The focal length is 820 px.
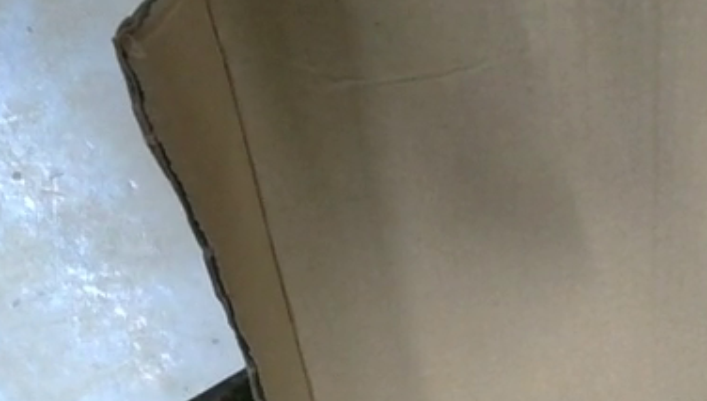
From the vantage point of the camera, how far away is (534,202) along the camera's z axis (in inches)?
6.71

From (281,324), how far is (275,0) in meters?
0.061

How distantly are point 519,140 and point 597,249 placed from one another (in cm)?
3.3

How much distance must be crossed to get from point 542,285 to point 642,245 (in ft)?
0.081

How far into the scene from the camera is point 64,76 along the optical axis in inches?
6.23

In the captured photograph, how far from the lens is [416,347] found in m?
0.183

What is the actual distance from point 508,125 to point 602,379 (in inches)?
2.85

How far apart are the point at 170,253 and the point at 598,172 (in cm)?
9.0

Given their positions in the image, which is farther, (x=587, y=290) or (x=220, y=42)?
(x=587, y=290)

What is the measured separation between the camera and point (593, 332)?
0.186m

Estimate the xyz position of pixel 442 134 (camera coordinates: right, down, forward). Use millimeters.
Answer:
(18, -13, 163)

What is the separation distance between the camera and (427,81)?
0.159 meters

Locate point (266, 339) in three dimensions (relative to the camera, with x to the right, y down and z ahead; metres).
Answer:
(-0.015, 0.025, 0.149)

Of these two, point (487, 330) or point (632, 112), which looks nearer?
point (632, 112)

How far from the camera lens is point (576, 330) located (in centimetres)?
18.5

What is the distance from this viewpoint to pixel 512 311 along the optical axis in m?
0.181

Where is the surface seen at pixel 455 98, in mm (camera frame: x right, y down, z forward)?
(20, -20, 160)

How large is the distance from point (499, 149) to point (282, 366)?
6.0cm

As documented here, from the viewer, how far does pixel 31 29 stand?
155mm

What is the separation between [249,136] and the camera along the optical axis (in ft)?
0.529
